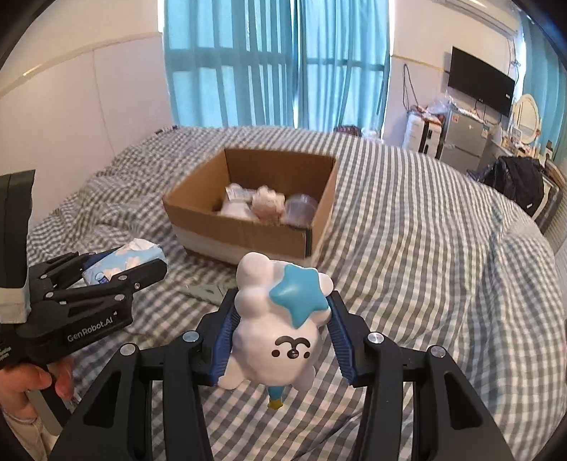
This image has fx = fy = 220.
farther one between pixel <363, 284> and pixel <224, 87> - pixel <224, 87>
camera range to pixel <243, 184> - 17.1 inches
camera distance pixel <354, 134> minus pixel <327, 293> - 74.7 inches
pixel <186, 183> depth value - 12.5 inches
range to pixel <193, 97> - 37.2 inches
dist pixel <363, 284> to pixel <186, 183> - 11.8 inches
